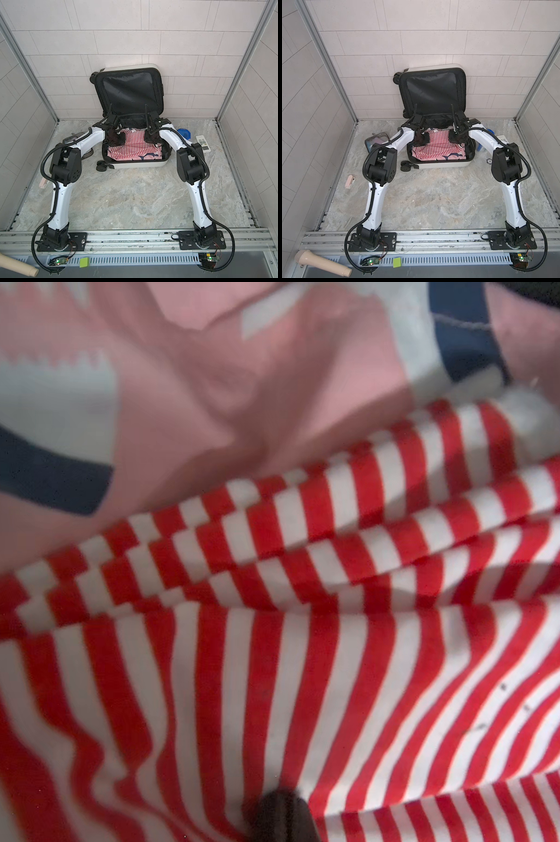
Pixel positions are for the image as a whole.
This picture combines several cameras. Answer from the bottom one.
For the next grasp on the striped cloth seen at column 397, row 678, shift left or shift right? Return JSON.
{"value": "right"}
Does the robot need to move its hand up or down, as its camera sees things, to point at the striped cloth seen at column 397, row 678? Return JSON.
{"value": "up"}
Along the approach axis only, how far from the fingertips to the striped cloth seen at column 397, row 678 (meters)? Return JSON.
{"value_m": 0.006}
